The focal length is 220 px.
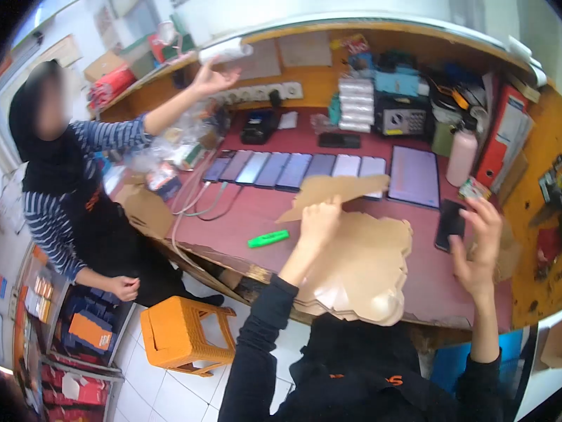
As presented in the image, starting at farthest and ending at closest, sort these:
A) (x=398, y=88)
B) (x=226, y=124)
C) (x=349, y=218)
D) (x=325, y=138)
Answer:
(x=226, y=124) → (x=325, y=138) → (x=398, y=88) → (x=349, y=218)

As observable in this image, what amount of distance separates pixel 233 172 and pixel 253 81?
505 millimetres

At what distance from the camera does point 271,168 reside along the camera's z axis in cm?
70.4

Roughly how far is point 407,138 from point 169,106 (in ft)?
2.505

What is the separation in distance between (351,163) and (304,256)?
1.244 ft

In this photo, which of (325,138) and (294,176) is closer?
(294,176)

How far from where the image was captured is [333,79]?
0.752 metres

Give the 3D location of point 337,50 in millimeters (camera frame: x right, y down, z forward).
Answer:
(199, -600, 622)

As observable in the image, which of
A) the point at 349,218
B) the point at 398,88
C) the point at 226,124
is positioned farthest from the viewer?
the point at 226,124

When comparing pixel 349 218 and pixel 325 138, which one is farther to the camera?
pixel 325 138

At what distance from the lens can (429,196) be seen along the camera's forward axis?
487mm

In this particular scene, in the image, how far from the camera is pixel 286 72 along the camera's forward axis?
818 mm

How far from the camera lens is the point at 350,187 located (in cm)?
56.3

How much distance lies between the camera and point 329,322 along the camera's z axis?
48.0 centimetres

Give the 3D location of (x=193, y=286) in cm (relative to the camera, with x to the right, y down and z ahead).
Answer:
(-59.9, 50.2, 131.5)

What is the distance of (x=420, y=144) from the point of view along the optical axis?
615 mm

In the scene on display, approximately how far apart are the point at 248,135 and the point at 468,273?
2.625 feet

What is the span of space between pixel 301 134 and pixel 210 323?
1.150 m

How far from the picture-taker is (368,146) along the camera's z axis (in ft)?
2.192

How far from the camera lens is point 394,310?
13.81 inches

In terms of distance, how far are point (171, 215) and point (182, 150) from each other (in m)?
0.286

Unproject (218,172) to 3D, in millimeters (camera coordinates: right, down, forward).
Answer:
(-230, -144, 767)
